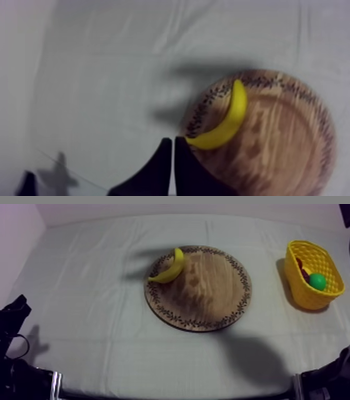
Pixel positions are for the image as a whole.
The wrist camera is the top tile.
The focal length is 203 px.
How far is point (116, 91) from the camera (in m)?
0.449
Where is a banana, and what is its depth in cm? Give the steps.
Pixel: (223, 122)
Edges: (199, 148), (246, 93)
Apparent span = sqrt((246 - 199)**2 + (148 - 93)**2) = 72 px
True span ~ 12.7 cm
Depth = focal length * true span / apparent span = 203 * 12.7 / 72 = 35.8 cm
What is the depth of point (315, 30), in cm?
33.2
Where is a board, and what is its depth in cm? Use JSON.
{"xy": [281, 146], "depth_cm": 33.2}
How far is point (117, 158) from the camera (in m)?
0.434
